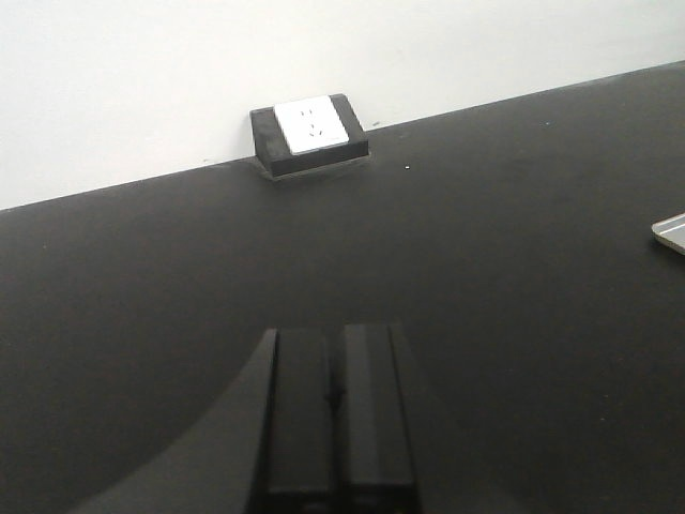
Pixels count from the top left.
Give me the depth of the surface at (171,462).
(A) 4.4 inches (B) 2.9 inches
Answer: B
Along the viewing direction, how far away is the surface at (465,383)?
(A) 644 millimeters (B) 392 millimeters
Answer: B
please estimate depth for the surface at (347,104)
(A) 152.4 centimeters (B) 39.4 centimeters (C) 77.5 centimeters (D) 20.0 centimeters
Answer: C
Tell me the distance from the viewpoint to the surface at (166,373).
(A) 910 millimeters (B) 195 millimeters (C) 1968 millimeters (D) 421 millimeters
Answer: D
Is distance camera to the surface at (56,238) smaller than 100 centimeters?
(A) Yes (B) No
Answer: A
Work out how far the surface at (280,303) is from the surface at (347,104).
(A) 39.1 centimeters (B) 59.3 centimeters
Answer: A
